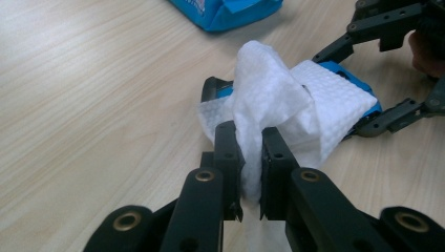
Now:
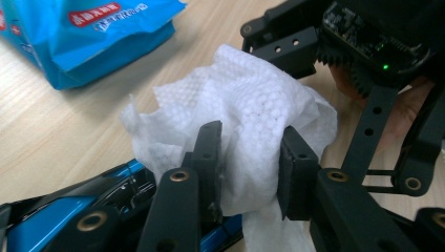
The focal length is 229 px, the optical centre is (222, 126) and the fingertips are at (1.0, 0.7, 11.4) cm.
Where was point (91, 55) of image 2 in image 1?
[247, 5]
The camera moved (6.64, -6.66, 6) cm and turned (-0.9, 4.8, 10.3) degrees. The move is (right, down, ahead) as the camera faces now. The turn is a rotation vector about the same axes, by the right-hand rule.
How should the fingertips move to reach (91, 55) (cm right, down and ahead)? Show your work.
Same point in image 1: (247, 5)
Lens distortion: small
Without the rotation = (247, 5) rotated by (0.9, -4.8, -10.3) degrees = (205, 0)
Shift in x = 205 − 91 = 114 px
Pixels from centre = 205 − 222 = -17 px
Depth = (focal length × move right − pixels from centre × move ahead) ÷ shift = (229 × 6.64 − (-17) × 6) ÷ 114 = (1520.56 − (-102)) ÷ 114 = 1622.56 ÷ 114 = 14.2 cm
Right of the camera = (x − centre x) × depth ÷ focal length = (91 − 222) × 14.2 ÷ 229 = -8.1 cm
Down from the camera = (y − centre y) × depth ÷ focal length = (55 − 126) × 14.2 ÷ 229 = -4.4 cm
Offset = (right, down, depth) − fingertips = (-8.1, -4.4, 14.2) − (1.0, 0.7, 11.4) = (-9.1, -5.1, 2.8) cm
Would closing now pinch that exact spot? no
